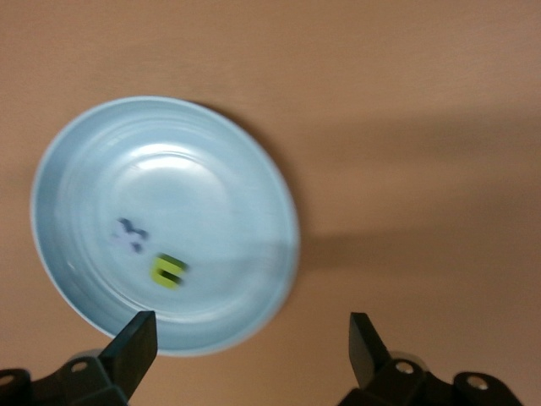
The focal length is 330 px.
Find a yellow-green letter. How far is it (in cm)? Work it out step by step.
Location: (169, 271)
Endpoints: (152, 265), (180, 277)
Size in pixels = √((180 - 152)² + (277 - 265)²) = 30 px
True size ≈ 2.4 cm
Distance from the camera = focal length × true size / size in pixels = 330 × 2.4 / 30 = 26.4 cm
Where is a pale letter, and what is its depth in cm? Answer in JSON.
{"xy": [128, 234], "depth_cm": 25.6}
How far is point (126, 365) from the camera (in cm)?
12.1
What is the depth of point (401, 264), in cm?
25.4
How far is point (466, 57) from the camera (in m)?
0.214
